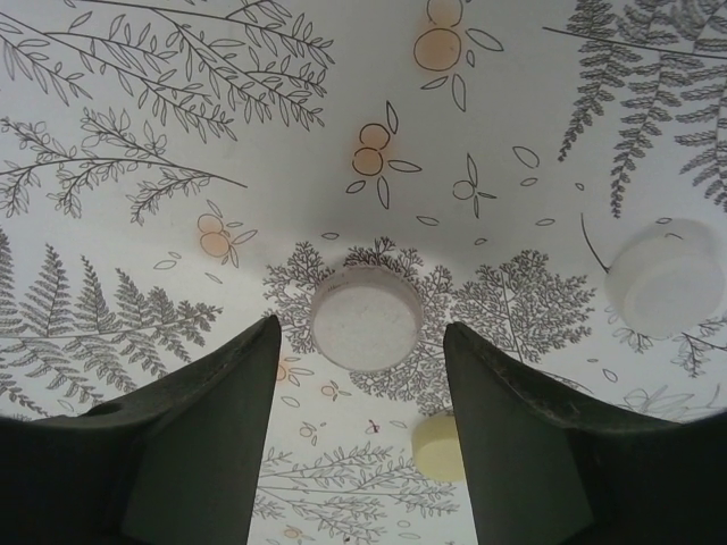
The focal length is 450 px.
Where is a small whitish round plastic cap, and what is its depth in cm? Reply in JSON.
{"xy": [367, 317], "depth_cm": 15.3}
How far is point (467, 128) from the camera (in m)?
0.13
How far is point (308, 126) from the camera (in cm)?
13.5
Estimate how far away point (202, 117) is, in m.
0.14
